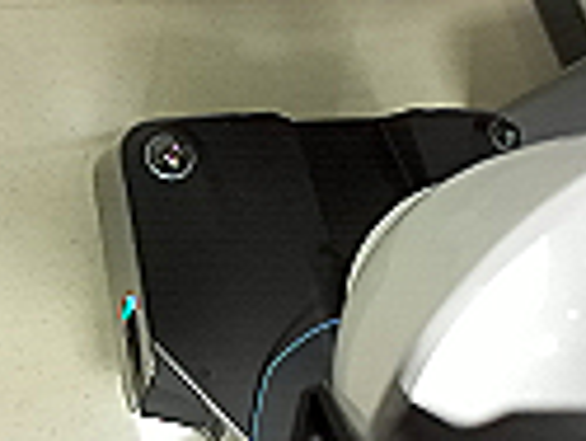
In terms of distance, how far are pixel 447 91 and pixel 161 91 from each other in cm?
72.1

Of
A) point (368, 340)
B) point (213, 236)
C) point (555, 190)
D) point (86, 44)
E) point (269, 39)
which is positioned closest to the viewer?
point (555, 190)

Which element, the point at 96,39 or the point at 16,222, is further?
the point at 96,39

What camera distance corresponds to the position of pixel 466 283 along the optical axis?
122 millimetres

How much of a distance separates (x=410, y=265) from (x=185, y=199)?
0.362m

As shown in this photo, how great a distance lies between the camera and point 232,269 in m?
0.465

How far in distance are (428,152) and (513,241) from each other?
0.552 metres

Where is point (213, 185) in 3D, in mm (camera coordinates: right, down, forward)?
(-93, -41, 490)

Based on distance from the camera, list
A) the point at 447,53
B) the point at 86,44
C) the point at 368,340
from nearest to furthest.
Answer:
the point at 368,340 → the point at 86,44 → the point at 447,53

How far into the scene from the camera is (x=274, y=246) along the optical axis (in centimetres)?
48.9

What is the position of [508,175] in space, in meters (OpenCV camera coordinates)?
(0.076, -0.016, 0.153)

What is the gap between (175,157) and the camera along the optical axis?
0.477m

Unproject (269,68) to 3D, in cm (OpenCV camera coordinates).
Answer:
(-5.2, -33.4, 93.0)

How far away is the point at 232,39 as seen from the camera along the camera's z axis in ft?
2.990

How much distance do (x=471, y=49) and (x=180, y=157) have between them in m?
1.018

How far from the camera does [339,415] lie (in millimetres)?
120

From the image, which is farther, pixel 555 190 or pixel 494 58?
pixel 494 58

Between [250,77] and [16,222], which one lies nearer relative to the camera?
[16,222]

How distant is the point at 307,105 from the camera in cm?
94.4

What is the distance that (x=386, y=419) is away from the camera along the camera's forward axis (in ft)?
0.410

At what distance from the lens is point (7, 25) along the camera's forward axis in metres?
0.747

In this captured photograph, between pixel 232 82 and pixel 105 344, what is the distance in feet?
1.848

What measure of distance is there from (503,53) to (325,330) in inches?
44.17
